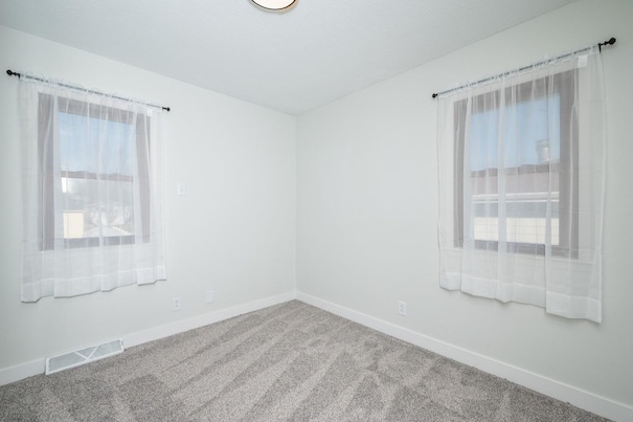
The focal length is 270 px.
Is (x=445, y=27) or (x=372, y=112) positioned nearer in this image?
(x=445, y=27)

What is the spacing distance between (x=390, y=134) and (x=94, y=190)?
9.06ft

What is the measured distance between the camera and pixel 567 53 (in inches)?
70.3

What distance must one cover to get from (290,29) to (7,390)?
3.28 m

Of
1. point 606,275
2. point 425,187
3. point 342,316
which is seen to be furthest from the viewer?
point 342,316

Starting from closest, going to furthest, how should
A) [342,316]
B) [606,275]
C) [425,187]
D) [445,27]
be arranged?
[606,275] < [445,27] < [425,187] < [342,316]

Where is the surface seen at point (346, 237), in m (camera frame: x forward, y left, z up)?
(3.23, -0.36, -0.31)

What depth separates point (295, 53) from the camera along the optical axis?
92.8 inches

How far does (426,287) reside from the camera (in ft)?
8.26

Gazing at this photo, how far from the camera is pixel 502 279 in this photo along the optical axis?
80.1 inches

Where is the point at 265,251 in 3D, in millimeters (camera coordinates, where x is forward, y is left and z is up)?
(3579, 676, -540)

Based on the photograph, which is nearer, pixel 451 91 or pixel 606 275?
pixel 606 275

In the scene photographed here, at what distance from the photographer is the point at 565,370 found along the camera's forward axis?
1.81m

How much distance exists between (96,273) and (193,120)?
1.72 m

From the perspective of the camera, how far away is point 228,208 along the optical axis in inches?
127

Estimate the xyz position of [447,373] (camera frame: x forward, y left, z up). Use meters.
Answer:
(2.10, -1.02, -1.26)

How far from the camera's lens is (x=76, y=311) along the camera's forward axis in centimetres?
226

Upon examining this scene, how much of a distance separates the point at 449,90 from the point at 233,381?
2884mm

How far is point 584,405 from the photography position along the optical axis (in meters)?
1.73

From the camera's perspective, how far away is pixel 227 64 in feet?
8.27

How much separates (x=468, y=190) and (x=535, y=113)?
66 centimetres

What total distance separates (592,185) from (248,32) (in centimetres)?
257
